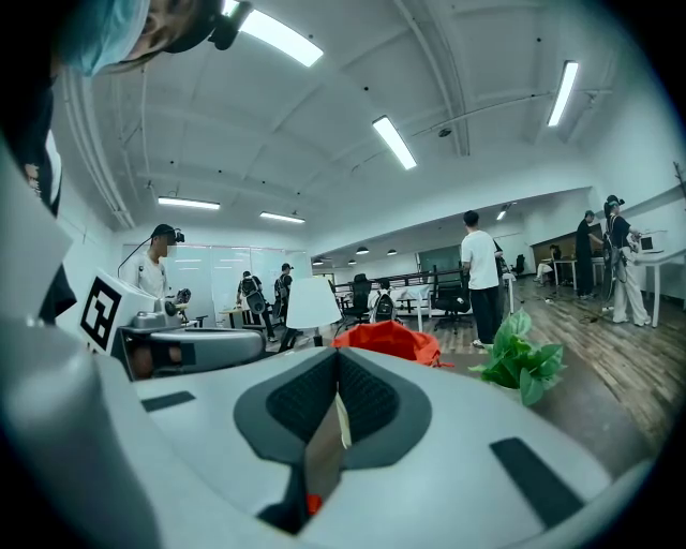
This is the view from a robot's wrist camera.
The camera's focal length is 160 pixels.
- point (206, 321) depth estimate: 3.1 m
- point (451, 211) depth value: 3.0 m
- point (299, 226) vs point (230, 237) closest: Point (230, 237)
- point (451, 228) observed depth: 4.0 m
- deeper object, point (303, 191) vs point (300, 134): Point (303, 191)
